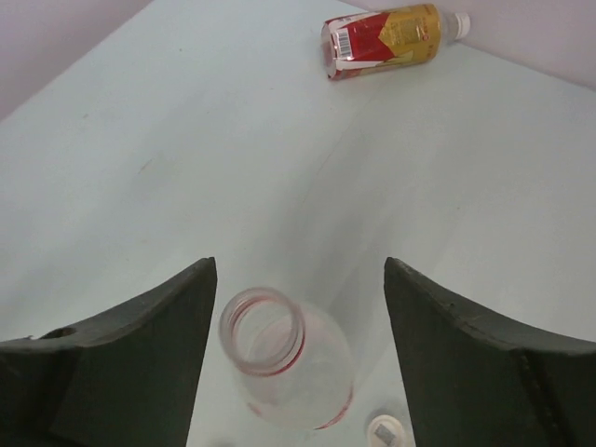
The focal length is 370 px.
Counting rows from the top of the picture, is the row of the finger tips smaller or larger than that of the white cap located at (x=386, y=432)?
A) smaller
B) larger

A

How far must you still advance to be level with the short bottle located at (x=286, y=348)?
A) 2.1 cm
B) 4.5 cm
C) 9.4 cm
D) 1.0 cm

B

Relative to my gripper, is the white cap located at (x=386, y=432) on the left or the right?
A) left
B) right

B

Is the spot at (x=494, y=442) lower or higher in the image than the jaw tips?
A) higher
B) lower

B

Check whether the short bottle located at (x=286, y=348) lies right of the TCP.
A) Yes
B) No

B

